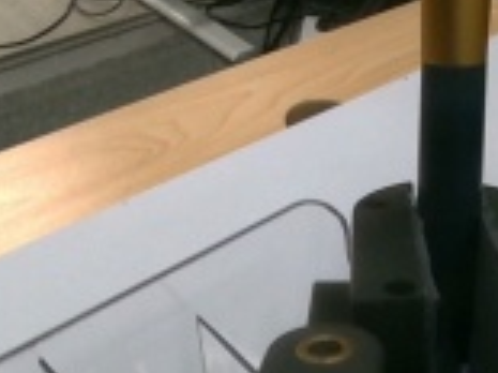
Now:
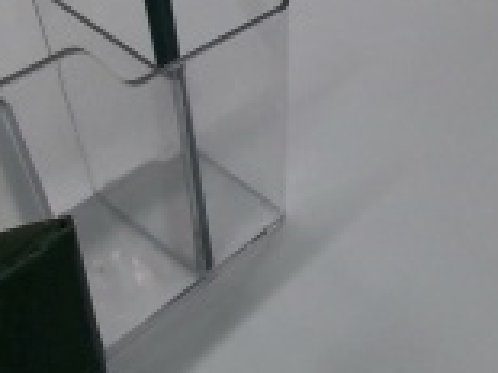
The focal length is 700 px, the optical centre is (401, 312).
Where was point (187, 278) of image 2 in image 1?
out of view
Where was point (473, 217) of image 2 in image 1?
out of view
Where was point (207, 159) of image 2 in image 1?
out of view
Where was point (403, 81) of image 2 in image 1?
out of view
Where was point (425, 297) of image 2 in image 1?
out of view
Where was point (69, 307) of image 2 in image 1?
on the gripper
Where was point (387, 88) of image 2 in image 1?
out of view
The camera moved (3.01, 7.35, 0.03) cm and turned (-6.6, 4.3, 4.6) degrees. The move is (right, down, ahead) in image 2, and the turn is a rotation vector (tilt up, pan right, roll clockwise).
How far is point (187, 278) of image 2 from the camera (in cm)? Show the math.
Same point in image 1: out of view, so can't triangulate
Depth by eye ≈ 22.7 cm
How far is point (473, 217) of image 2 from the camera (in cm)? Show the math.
Same point in image 1: out of view, so can't triangulate
Depth by eye ≈ 27.1 cm
